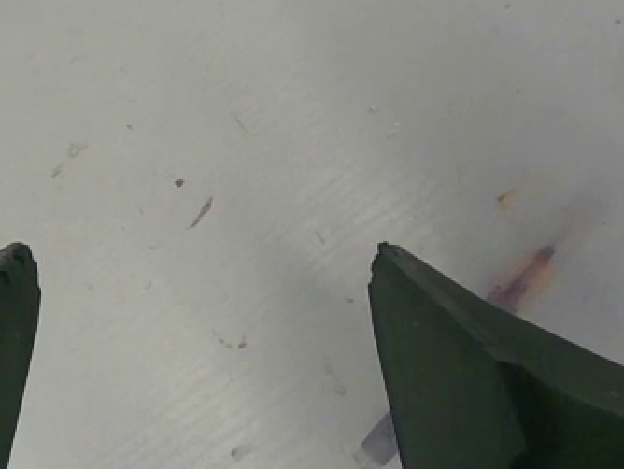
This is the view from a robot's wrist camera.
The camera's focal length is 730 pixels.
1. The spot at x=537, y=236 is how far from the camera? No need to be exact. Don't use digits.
Two hundred seventy-eight millimetres
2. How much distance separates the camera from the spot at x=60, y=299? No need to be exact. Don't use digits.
Three hundred fifteen millimetres
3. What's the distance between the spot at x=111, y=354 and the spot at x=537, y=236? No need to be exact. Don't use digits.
One hundred seventy-eight millimetres
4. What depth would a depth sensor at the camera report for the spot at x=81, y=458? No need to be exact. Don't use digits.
Three hundred ten millimetres
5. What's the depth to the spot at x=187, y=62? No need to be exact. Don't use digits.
Three hundred seven millimetres
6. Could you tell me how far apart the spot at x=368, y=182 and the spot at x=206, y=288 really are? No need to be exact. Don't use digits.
Eighty millimetres
